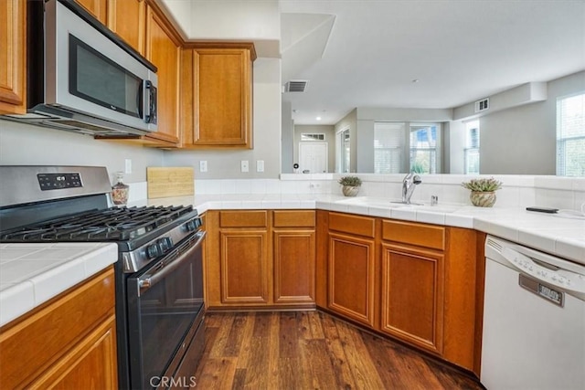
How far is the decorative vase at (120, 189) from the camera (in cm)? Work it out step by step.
Opposite edges: (121, 171), (119, 206)
Actual size ≈ 20.8 cm
Size in pixels = sqrt((121 - 119)^2 + (206 - 171)^2) = 35 px
Focal length ≈ 310 px
Depth = focal length * actual size / size in pixels = 310 * 20.8 / 35 = 184.2 cm
